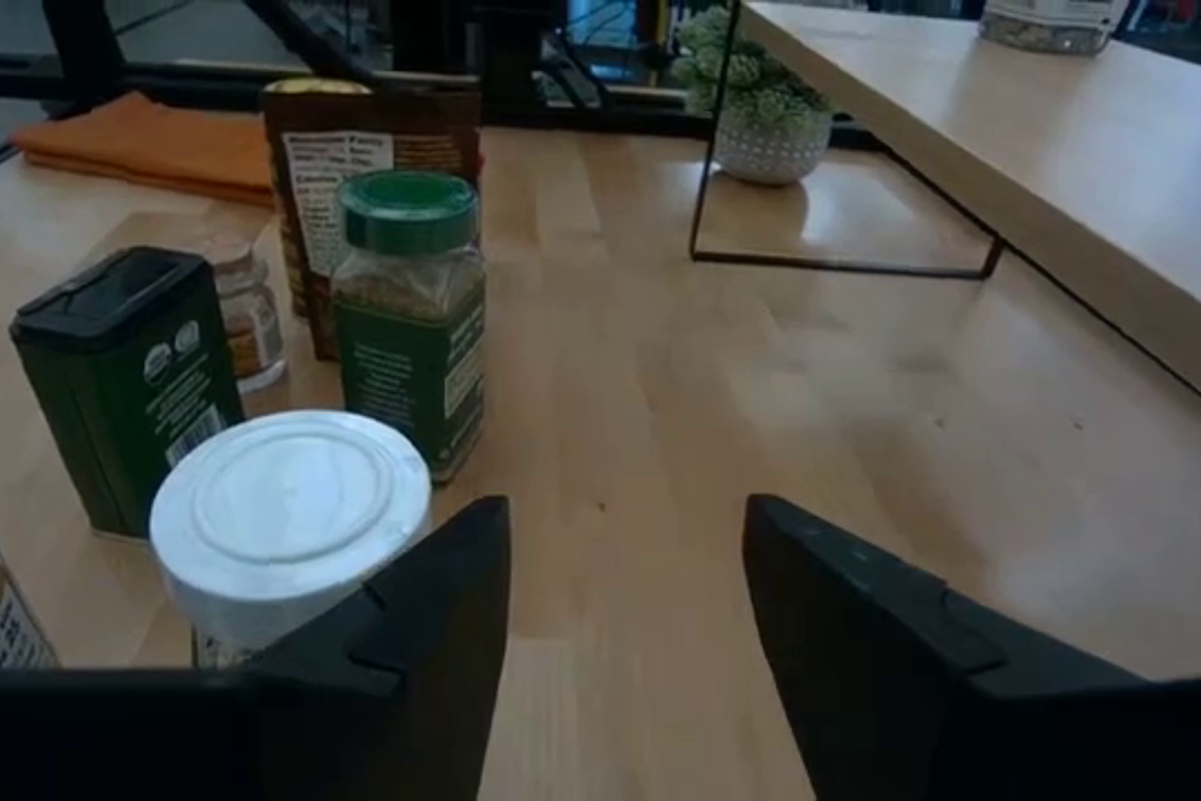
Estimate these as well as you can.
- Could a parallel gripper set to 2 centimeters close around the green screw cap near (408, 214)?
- No
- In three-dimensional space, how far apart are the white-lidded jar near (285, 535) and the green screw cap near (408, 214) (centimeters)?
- Approx. 13.7 centimeters
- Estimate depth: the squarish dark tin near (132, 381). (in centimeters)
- Approx. 21.6 centimeters
